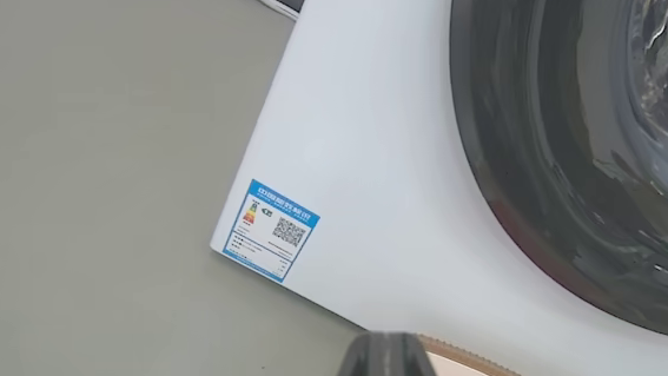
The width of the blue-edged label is 6.7 centimeters.
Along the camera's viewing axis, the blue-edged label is 53.5 centimeters out.
